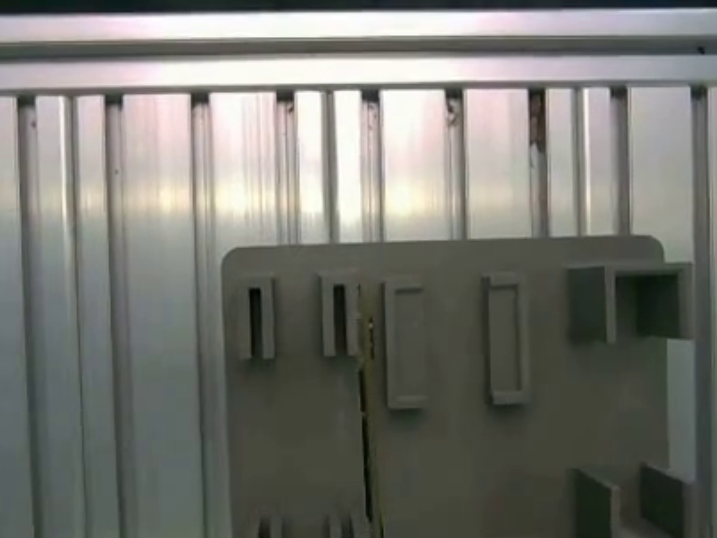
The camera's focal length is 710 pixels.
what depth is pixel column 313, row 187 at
33.3 centimetres
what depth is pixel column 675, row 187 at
34.7 centimetres
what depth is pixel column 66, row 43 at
32.3 centimetres
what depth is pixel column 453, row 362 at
32.6 centimetres
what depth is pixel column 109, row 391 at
32.1 centimetres
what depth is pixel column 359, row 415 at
32.3 centimetres
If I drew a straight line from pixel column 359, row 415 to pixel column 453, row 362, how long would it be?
5.0 centimetres
